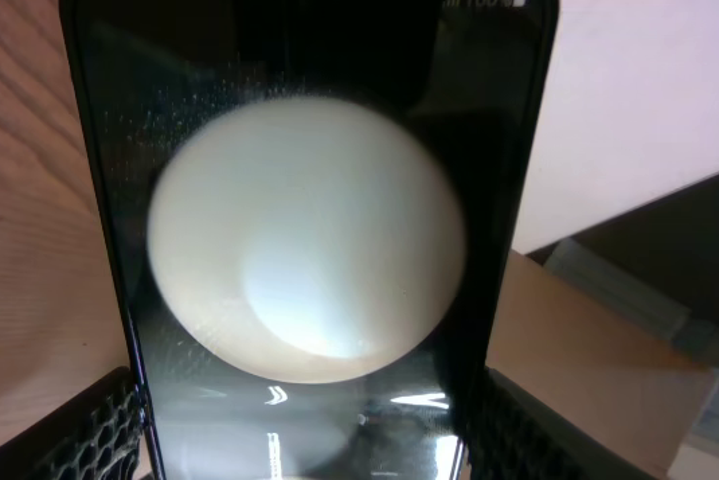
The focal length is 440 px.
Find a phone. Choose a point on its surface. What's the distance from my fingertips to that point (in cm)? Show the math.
Where the fingertips would meet: pixel (304, 392), depth ≈ 9.5 cm
Phone: pixel (437, 61), depth ≈ 6.4 cm
Forward = object depth − fingertip depth = 6.4 − 9.5 = -3.1 cm
Right of the fingertips ≈ 2.0 cm
Down from the fingertips ≈ -6.0 cm
Distance = √(forward² + right² + down²) = √((-3.1)² + 2.0² + (-6.0)²) = 7.0 cm
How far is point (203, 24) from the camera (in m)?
0.063
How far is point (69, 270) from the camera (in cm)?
27.5
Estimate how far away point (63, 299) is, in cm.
28.7
